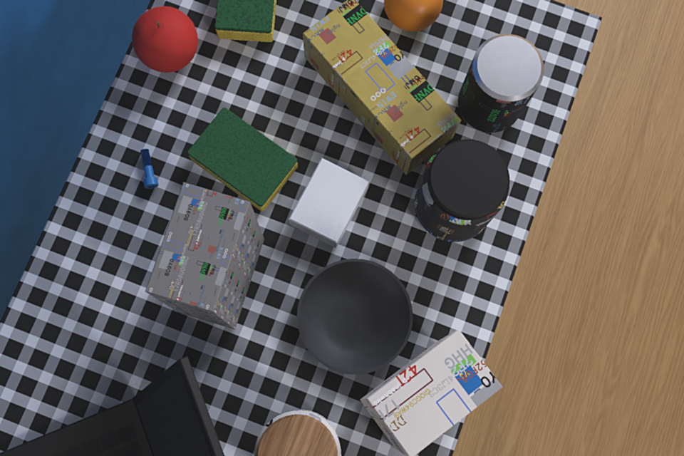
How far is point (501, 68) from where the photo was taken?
86.4 centimetres

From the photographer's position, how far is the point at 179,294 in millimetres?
745

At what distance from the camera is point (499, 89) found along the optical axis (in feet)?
2.818

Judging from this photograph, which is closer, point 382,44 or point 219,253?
point 219,253

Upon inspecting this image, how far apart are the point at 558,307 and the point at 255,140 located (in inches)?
34.71

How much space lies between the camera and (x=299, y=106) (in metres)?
0.968

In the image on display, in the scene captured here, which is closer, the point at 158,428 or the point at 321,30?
the point at 158,428

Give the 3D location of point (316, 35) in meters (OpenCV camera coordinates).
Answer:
(-0.028, -0.210, 0.917)

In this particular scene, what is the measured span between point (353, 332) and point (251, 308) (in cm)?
11.3

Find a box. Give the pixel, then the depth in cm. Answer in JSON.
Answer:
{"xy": [431, 394], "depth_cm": 73.7}

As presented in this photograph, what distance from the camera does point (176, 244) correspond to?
0.754 metres

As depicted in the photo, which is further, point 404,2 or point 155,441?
point 404,2

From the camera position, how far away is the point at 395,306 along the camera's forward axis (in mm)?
910

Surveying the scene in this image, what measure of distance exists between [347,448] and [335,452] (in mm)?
140

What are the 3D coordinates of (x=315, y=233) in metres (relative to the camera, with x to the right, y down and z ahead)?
(-0.029, 0.006, 0.911)

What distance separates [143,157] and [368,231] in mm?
265

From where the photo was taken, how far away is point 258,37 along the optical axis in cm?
97.1

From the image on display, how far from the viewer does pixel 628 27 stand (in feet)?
5.663
